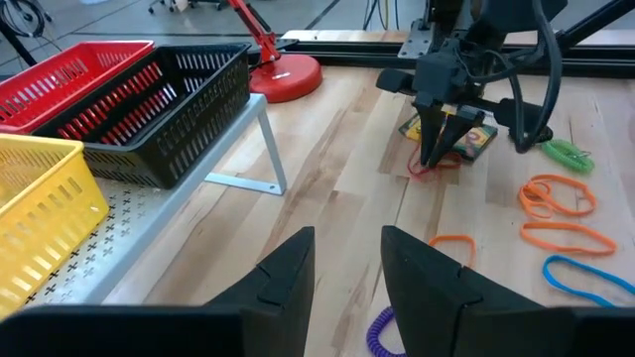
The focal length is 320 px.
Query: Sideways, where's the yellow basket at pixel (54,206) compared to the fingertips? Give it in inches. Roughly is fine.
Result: Left: 7 inches
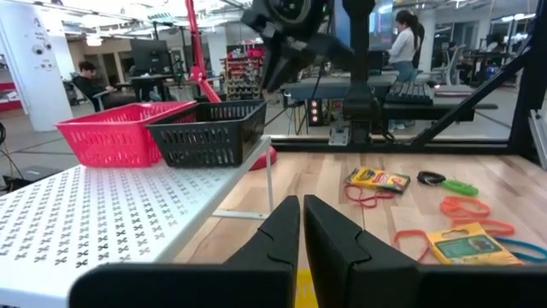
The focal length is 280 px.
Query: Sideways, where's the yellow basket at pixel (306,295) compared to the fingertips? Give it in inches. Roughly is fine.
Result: Right: 1 inch
